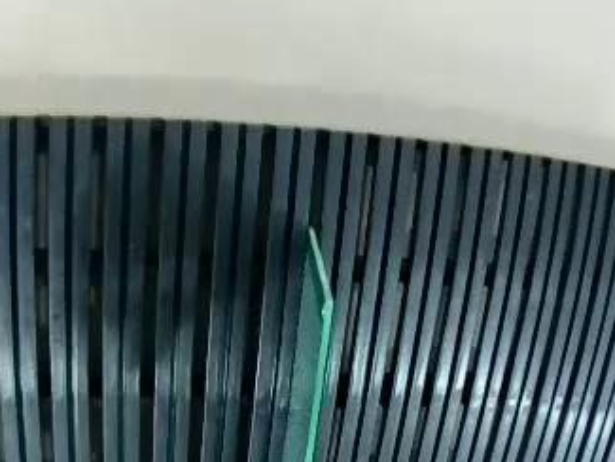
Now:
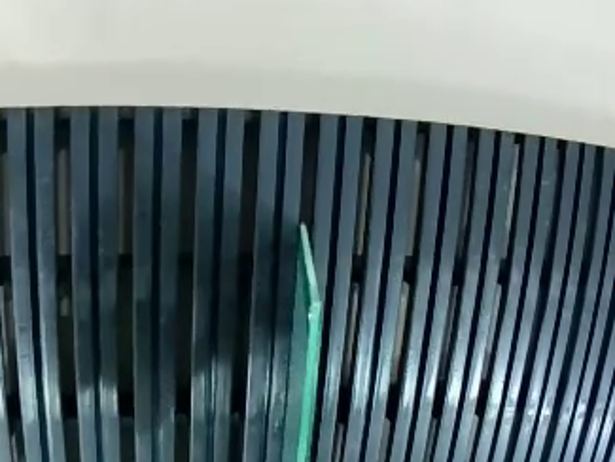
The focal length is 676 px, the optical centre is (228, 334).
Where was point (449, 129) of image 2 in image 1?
[444, 146]
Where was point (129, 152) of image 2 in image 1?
[159, 159]
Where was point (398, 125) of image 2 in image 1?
[399, 142]
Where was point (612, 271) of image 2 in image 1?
[589, 276]
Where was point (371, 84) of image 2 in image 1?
[374, 103]
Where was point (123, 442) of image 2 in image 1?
[143, 420]
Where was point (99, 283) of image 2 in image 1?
[127, 276]
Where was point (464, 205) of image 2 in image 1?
[456, 214]
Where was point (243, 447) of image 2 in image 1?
[250, 427]
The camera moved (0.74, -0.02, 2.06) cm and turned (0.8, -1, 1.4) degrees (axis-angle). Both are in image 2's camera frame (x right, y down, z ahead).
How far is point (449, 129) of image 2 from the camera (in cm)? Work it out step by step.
In image 1: (444, 146)
Lens distortion: too large to triangulate
Estimated depth ≈ 17.6 cm
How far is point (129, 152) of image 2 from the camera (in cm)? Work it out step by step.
In image 1: (159, 159)
Lens distortion: too large to triangulate
Estimated depth ≈ 16.6 cm
